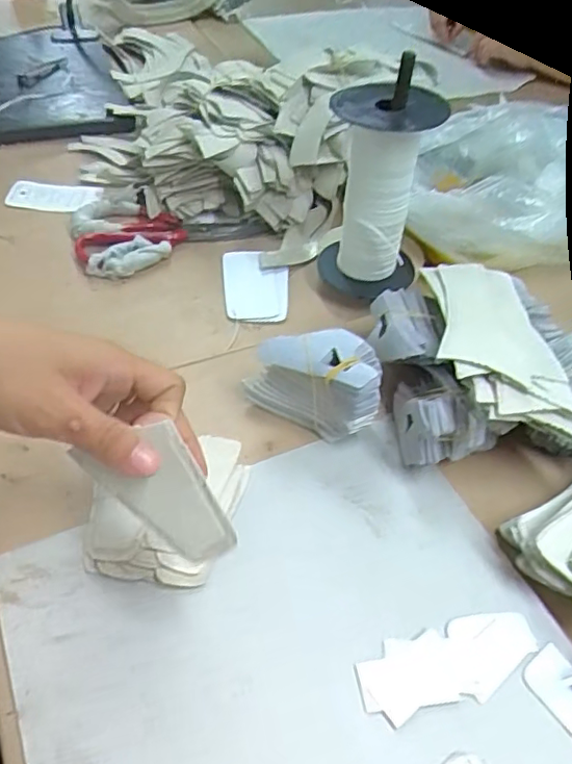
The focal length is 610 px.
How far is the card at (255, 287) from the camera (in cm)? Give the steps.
Endpoints: (255, 251), (255, 323)
Physical size ~ 7.4 cm
Size in pixels = 323 - 251 = 72 px
Distance from the camera = focal length * physical size / size in pixels = 610 * 7.4 / 72 = 62.7 cm
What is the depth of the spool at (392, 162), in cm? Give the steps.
Endpoints: (403, 52), (384, 291)
Physical size ~ 22.4 cm
Size in pixels = sqrt((403 - 384)**2 + (291 - 52)**2) = 240 px
Distance from the camera = focal length * physical size / size in pixels = 610 * 22.4 / 240 = 56.9 cm
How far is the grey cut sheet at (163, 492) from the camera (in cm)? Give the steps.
Endpoints: (136, 426), (214, 559)
Physical size ~ 7.9 cm
Size in pixels = sqrt((214 - 136)**2 + (559 - 426)**2) = 154 px
Distance from the camera = focal length * physical size / size in pixels = 610 * 7.9 / 154 = 31.3 cm
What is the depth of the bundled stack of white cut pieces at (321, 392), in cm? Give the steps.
Endpoints: (243, 383), (381, 383)
Physical size ~ 10.2 cm
Size in pixels = 381 - 243 = 138 px
Distance from the camera = focal length * physical size / size in pixels = 610 * 10.2 / 138 = 45.1 cm
